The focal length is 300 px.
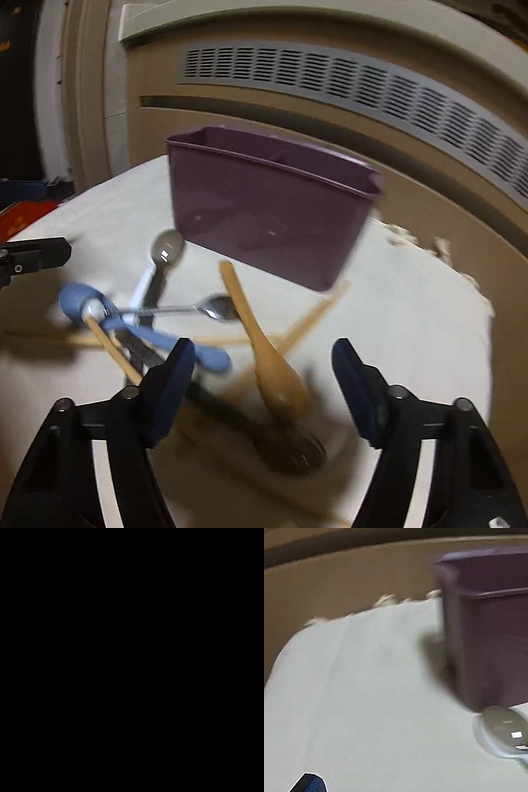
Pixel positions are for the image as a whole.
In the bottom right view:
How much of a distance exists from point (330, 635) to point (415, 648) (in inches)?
4.36

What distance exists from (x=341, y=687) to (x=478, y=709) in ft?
0.417

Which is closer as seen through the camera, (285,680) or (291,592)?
(285,680)

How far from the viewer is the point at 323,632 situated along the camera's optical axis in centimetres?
35.7

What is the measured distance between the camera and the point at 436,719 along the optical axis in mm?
223

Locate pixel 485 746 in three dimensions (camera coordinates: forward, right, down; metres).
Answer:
(0.195, 0.062, 0.061)

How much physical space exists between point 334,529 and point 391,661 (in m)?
0.167

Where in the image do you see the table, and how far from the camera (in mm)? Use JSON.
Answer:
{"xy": [363, 710], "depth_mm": 244}

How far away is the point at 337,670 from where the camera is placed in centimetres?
29.3

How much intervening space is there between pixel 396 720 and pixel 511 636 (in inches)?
4.33

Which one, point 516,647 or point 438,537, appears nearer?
point 516,647

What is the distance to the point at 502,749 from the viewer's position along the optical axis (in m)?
0.189

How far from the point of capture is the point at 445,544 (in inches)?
12.60

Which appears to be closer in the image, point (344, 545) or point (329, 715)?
point (329, 715)

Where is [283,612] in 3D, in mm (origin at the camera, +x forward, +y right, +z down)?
(377, -154, -65)

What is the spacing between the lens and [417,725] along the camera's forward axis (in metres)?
0.221

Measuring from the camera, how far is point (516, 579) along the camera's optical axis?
0.225m

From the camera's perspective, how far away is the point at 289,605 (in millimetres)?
371
